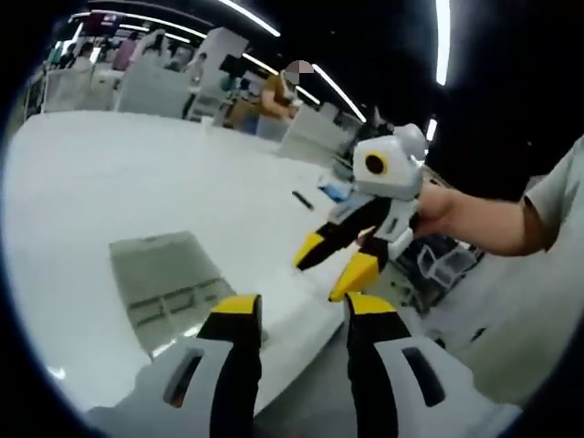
So how far is pixel (x=189, y=326) from pixel (x=314, y=156), in millimeters? A rough figure will do. 1465
camera to pixel (x=329, y=367) distance pls
Answer in millimeters. A rough figure will do. 262
distance from camera to pixel (x=449, y=227), in millimeters? A rough figure will do. 221
How much more remote from the camera is pixel (x=435, y=304) than pixel (x=314, y=156), in millimeters? A rough figure will do. 561
Is pixel (x=305, y=359) nearer than 500 mm to the camera or not? Write 1 for yes and 0 for no. 1
